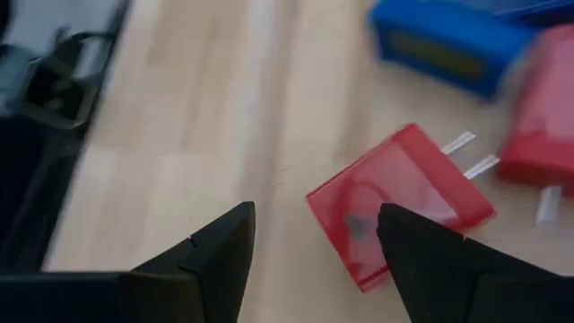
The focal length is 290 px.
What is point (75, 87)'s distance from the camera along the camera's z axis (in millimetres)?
193

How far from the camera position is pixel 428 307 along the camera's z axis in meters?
0.075

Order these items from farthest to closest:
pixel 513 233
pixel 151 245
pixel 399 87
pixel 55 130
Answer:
pixel 55 130
pixel 151 245
pixel 399 87
pixel 513 233

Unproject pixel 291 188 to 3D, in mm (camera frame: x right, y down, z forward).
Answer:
(1, 11, 130)

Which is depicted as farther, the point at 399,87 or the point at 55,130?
the point at 55,130

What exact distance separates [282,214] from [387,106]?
0.065m

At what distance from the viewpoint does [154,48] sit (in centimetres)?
17.7

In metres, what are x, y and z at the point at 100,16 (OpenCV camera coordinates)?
(-0.132, -0.103, 0.202)

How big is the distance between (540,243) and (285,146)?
0.101 meters

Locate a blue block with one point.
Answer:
(448, 45)

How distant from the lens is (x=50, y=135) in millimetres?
191

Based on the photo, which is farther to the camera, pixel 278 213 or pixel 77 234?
pixel 77 234

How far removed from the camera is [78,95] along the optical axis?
19.1 centimetres

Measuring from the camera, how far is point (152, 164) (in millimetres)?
159

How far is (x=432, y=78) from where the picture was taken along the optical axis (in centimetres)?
12.1

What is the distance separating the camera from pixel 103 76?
0.614 ft

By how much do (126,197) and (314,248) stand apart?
0.358 feet

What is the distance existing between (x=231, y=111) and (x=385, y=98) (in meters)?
0.075
